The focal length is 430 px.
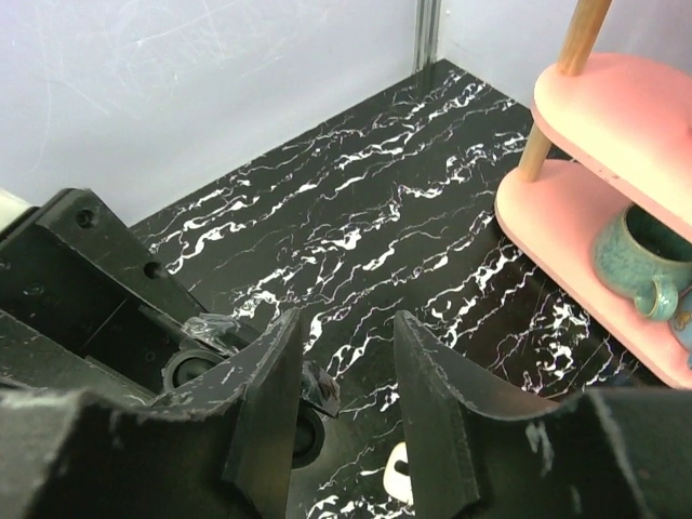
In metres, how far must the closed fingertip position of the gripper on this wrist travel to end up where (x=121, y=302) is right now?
0.112

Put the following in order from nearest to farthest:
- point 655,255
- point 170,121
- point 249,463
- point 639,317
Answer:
point 249,463 < point 655,255 < point 639,317 < point 170,121

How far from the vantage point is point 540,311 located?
52.4 centimetres

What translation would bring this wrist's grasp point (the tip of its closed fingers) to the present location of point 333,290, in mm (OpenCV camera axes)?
(-20, 15, 411)

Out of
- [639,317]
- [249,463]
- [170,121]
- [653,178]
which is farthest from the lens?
[170,121]

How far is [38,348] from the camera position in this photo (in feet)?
0.497

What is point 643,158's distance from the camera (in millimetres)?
392

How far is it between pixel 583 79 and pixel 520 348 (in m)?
0.310

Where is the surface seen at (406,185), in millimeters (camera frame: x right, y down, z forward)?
(86, -121, 653)

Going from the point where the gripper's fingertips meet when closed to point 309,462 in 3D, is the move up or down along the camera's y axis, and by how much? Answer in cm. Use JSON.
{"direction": "down", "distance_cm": 5.4}

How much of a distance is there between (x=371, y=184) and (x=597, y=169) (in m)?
0.330

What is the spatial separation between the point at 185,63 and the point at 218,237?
24.4cm

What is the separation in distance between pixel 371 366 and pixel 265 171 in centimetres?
36.9

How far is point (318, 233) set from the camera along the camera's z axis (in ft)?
2.013

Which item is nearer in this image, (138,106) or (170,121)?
(138,106)

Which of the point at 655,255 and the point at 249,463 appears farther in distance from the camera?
the point at 655,255

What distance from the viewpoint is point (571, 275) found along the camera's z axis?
0.518m

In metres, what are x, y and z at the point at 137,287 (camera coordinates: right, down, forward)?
(-0.087, 0.009, 0.173)

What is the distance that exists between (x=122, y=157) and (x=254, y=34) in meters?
0.264

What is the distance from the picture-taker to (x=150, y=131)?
61.6 centimetres

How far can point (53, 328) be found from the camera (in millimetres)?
172

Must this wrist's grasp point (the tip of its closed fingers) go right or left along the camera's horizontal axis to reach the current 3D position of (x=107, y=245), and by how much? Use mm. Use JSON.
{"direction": "left", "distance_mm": 96}

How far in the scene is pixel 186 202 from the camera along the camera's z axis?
2.175 ft

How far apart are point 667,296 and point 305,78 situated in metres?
0.605

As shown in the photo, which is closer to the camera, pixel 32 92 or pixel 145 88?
pixel 32 92

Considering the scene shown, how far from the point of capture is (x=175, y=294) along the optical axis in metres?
0.180

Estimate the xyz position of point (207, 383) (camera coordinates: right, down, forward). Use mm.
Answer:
(-29, 24, 84)
